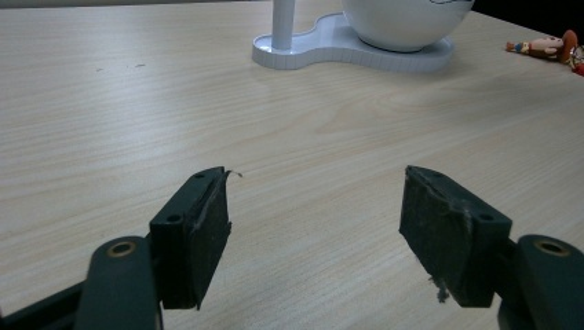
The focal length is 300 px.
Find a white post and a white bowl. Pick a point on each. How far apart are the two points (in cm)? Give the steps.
White post: pixel (283, 15), depth ≈ 27.9 cm
White bowl: pixel (400, 25), depth ≈ 28.3 cm
Difference in the image plane ≈ 11.1 cm
Depth difference = 28.3 - 27.9 = 0.4 cm
Total distance = √(difference in the image plane² + depth difference²) = √(11.1² + 0.4²) = 11.1 cm
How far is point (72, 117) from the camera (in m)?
0.201
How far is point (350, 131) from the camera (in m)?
0.223
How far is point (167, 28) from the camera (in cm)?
34.7
